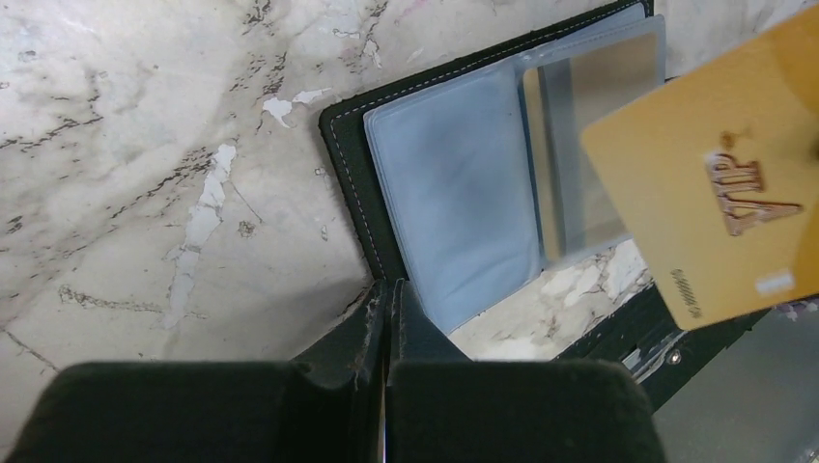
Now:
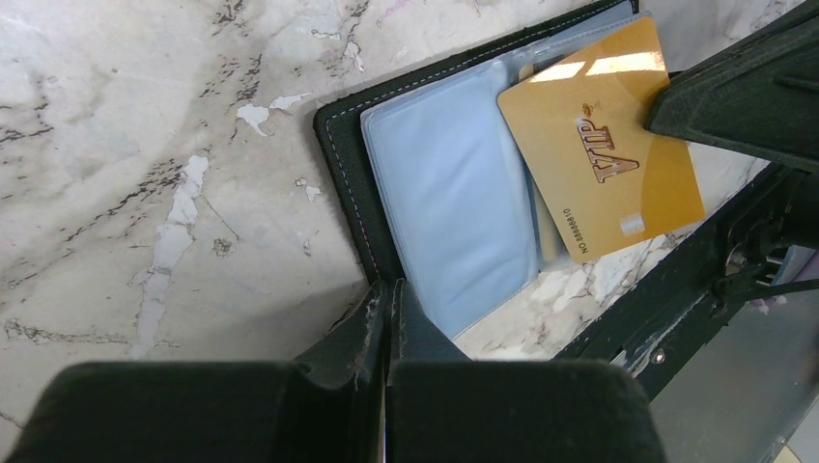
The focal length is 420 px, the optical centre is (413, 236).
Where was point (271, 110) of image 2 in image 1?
[294, 104]
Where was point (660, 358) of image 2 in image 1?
[675, 358]
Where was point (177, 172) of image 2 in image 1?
[208, 159]
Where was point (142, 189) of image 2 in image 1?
[177, 173]
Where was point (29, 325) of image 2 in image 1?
[79, 291]
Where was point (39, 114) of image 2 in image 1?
[91, 105]
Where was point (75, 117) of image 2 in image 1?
[122, 108]
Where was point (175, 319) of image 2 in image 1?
[203, 293]
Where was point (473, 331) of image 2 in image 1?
[481, 319]
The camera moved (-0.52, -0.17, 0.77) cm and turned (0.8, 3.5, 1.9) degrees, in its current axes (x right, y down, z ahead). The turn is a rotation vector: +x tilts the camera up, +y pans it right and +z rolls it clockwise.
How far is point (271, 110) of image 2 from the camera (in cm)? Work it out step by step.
Same point in image 1: (294, 104)
Lens distortion: small
With the camera's turn undone = (294, 104) rotated by (-0.8, -3.5, -1.9) degrees = (262, 112)
Parallax in x = 262 - 271 = -9 px, too small to triangulate
Depth by eye: about 11.7 cm
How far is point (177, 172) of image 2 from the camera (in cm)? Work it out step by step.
Same point in image 1: (208, 159)
Lens distortion: small
With the camera's turn undone = (208, 159) rotated by (-0.8, -3.5, -1.9) degrees = (173, 170)
Parallax in x = 173 - 177 = -4 px, too small to triangulate
Depth by eye: about 10.8 cm
